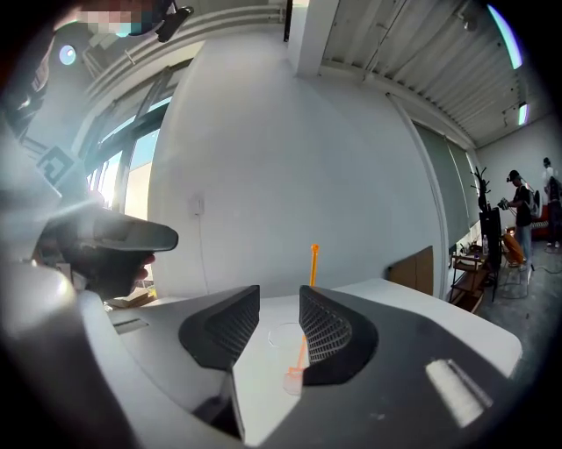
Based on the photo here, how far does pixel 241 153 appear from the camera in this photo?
0.71 meters

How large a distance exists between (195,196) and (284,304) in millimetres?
732

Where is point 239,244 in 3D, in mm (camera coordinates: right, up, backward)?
(-220, -110, -671)

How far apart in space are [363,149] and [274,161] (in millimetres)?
639

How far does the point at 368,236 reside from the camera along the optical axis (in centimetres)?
71.1

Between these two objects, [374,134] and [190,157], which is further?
[374,134]

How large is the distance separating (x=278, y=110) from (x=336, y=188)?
671mm

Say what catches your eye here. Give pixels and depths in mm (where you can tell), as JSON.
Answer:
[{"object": "cup", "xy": [285, 343], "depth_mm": 274}, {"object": "stick", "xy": [313, 267]}]

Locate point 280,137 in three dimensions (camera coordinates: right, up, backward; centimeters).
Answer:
(-0.5, 53.2, -73.4)

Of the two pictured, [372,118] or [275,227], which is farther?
[372,118]

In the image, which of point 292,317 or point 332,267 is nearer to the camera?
point 292,317

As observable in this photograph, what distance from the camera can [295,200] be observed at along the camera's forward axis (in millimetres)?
703

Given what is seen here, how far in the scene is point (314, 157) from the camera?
733 millimetres

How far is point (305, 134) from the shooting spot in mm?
745

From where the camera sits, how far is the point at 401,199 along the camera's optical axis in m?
0.76

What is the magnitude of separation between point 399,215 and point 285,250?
0.83 metres

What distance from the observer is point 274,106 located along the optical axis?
75.7 centimetres

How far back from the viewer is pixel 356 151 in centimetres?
76.1
